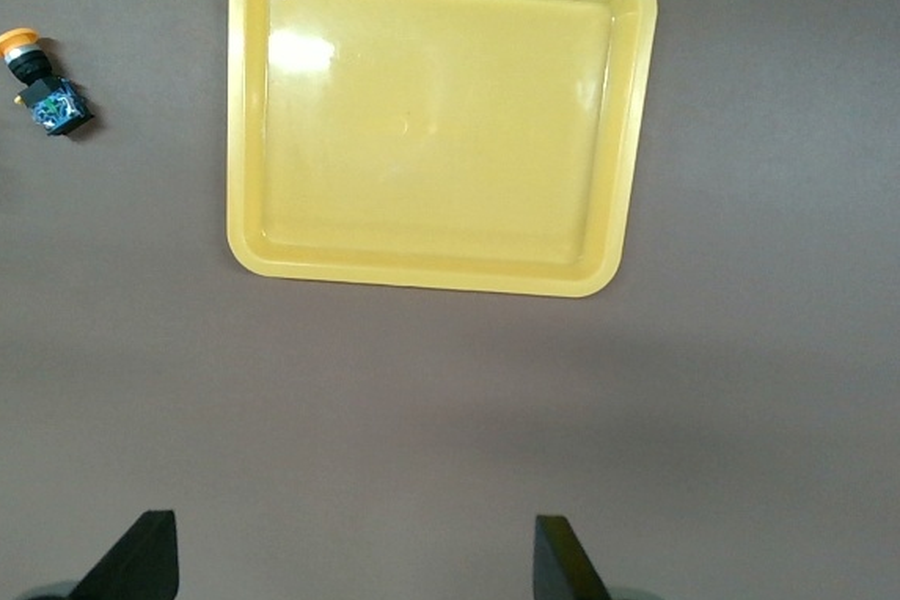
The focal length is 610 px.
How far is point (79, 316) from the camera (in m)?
0.555
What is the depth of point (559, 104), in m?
0.513
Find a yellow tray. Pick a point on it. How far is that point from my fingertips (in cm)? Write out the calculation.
Where the fingertips would meet: at (361, 528), depth: about 16.4 cm
Yellow tray: at (434, 115), depth: about 51.5 cm
Forward = object depth - fingertip depth = 51.5 - 16.4 = 35.1 cm
Right of the fingertips: about 3.9 cm
Down from the fingertips: about -22.2 cm
Total distance = sqrt(forward^2 + right^2 + down^2) = sqrt(35.1^2 + 3.9^2 + (-22.2)^2) = 41.7 cm
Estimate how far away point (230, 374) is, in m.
0.566
